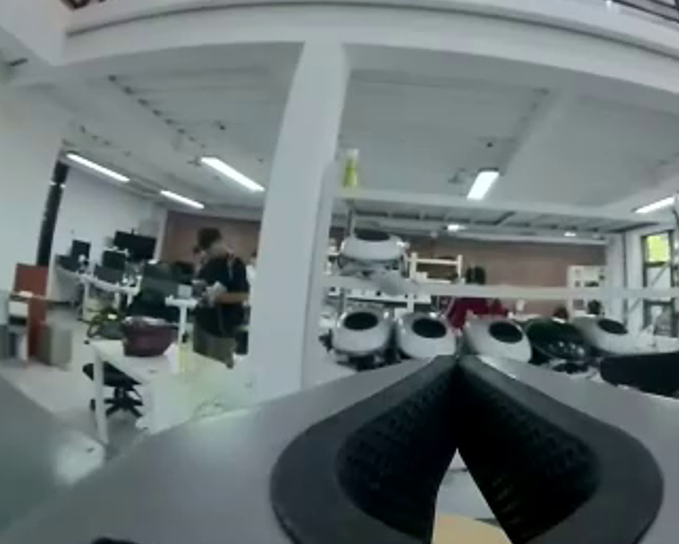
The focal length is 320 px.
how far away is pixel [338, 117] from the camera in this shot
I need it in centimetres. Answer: 170.4cm
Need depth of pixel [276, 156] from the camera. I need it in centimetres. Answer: 156.0cm
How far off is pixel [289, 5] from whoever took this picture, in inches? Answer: 61.8in
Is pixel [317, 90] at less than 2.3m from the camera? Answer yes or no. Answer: Yes
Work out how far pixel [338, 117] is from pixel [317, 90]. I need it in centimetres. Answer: 22.2cm
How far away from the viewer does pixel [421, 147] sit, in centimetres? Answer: 325.0cm
